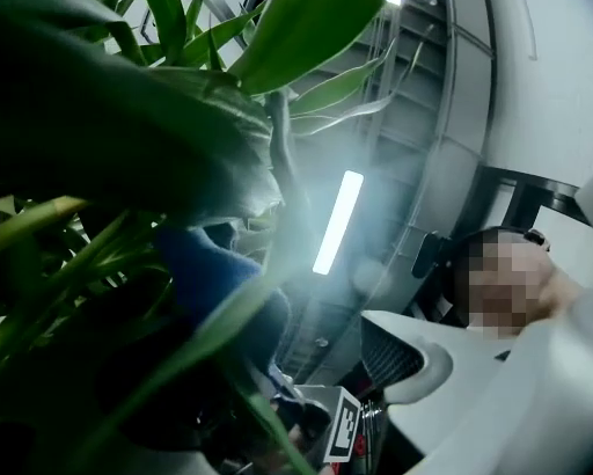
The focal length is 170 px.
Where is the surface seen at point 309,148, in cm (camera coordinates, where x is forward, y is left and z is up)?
(184.9, -15.7, 100.6)

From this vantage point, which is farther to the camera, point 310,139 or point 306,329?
point 306,329

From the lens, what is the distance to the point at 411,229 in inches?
67.11

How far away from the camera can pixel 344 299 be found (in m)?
2.671

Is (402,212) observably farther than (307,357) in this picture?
No

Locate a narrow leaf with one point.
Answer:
(207,328)

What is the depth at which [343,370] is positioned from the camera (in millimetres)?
3056

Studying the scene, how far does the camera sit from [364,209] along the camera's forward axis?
2.068 meters

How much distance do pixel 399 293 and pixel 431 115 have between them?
2.224 m

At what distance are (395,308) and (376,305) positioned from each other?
0.956 ft

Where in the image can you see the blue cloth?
(207, 271)

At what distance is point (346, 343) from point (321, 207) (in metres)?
2.273

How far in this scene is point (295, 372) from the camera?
384.1 centimetres

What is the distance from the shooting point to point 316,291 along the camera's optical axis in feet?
8.706

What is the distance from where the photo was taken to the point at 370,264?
2.364 meters

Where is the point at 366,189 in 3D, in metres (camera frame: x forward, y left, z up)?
(1.970, -0.838, 0.567)

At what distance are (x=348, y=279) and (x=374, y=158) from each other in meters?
1.685

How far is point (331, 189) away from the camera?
6.608ft

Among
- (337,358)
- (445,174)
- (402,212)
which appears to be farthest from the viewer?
(337,358)
